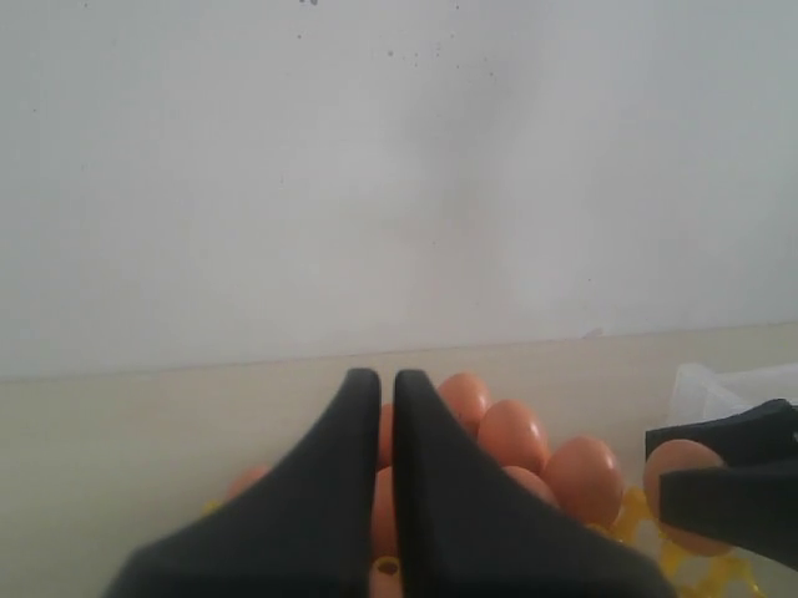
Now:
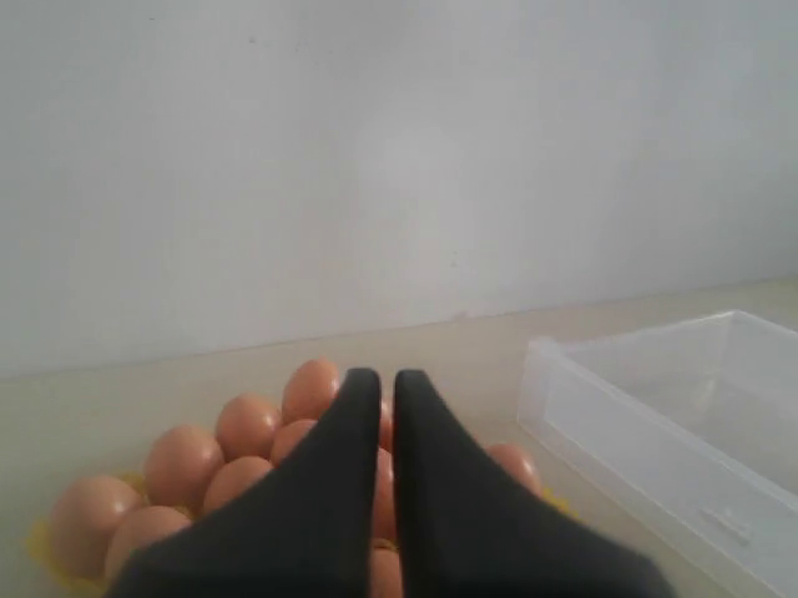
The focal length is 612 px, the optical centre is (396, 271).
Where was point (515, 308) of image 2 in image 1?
[655, 327]
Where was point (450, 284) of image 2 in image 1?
[584, 300]
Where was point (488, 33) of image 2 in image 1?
[636, 39]
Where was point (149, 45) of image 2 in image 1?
[302, 66]
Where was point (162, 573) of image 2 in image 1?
on the gripper
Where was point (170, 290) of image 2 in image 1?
[310, 296]
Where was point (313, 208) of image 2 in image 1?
[447, 220]
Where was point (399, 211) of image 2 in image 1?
[533, 223]
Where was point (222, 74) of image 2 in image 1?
[367, 91]
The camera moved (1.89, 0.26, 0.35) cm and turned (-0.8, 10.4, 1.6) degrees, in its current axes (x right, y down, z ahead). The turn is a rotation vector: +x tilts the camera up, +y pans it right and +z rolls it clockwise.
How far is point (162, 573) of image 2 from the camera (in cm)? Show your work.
In image 1: it moves with the camera, so can't triangulate
Depth ≈ 5.2 cm
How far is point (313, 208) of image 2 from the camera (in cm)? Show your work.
In image 1: (447, 220)
Lens distortion: small
With the camera's turn undone = (447, 220) rotated by (0.8, -10.4, -1.6) degrees = (334, 211)
Disparity in x = 334 − 313 = 21 px
Pixels from centre = 334 − 396 = -62 px
Depth = (focal length × move right − pixels from centre × move ahead) / disparity = (612 × 1.89 − (-62) × 0.35) / 21 = (1156.68 − (-21.7)) / 21 = 1178.38 / 21 = 56.1 cm
